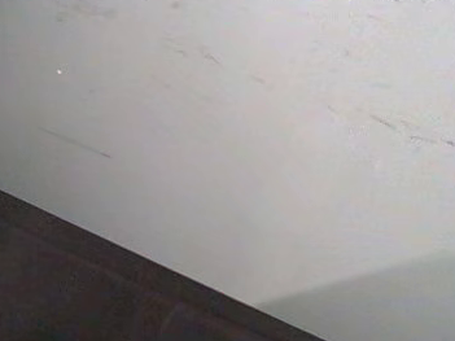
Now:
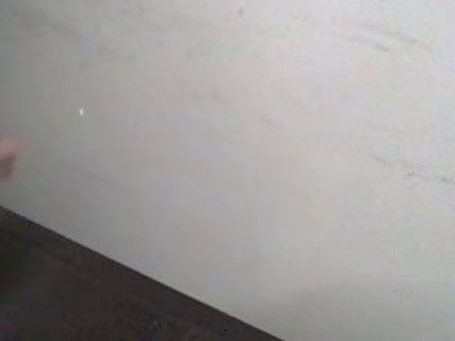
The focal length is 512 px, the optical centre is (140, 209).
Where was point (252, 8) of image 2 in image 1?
out of view
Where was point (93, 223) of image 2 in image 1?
[74, 193]
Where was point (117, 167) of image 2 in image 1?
[98, 133]
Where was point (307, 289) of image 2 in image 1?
[301, 261]
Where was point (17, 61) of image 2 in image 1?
out of view
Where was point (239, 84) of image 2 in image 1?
[228, 40]
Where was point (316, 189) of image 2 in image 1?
[312, 155]
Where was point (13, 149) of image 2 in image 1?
out of view
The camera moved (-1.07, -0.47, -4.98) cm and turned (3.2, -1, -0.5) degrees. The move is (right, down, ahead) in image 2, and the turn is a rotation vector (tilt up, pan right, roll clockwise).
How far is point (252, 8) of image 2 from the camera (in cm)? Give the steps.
Match in image 1: out of view, so can't triangulate
Depth ≈ 66.4 cm
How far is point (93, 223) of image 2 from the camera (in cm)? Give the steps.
Match in image 1: (74, 193)
Lens distortion: small
Corrected for the turn = (74, 193) rotated by (-3.2, 1, 0.5) degrees = (83, 221)
Shift in x = 83 − 93 = -10 px
Pixels from centre = 83 − 140 = -57 px
Depth = (focal length × move right − pixels from centre × move ahead) ÷ shift = (512 × (-1.07) − (-57) × (-4.98)) ÷ (-10) = (-547.84 − 283.86) ÷ (-10) = -831.7 ÷ (-10) = 83.2 cm
